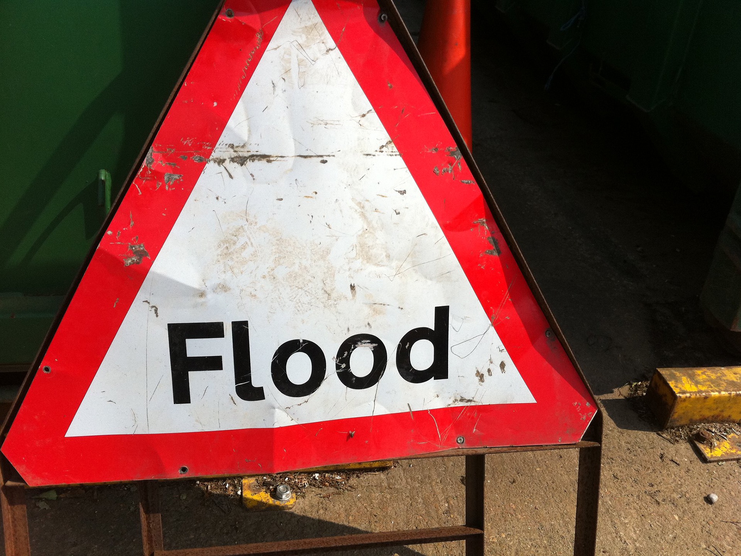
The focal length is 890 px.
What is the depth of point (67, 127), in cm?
107.7
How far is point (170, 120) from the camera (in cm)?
88.6
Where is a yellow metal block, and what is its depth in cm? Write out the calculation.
Location: (262, 497)
Opposite edges: (241, 491), (292, 507)
Size in pixels = √((292 - 241)² + (507 - 491)²) = 53 px
True size ≈ 8.0 cm
Depth = focal length · true size / size in pixels = 890 · 8.0 / 53 = 134.3 cm
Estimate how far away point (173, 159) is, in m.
0.893
